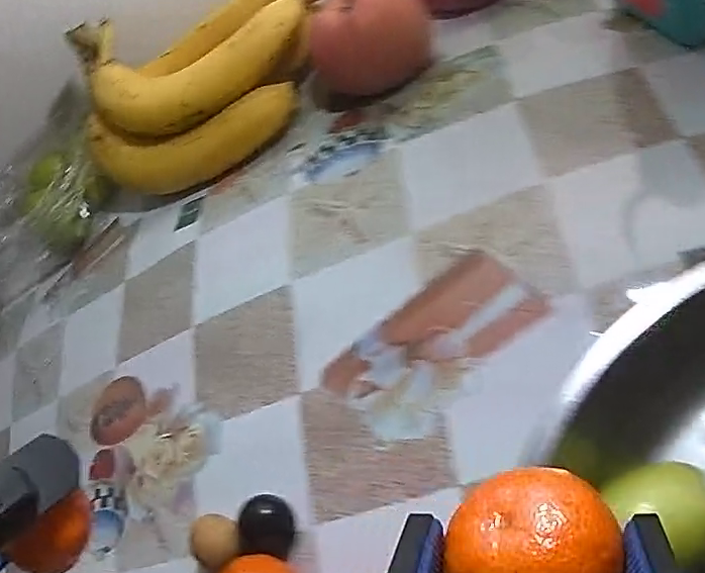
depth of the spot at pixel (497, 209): 27.4 centimetres
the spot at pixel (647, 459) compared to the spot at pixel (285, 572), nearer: the spot at pixel (647, 459)
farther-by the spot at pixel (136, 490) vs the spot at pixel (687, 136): 6.3 centimetres
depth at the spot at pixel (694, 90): 25.7 centimetres
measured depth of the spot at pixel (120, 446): 33.0 centimetres
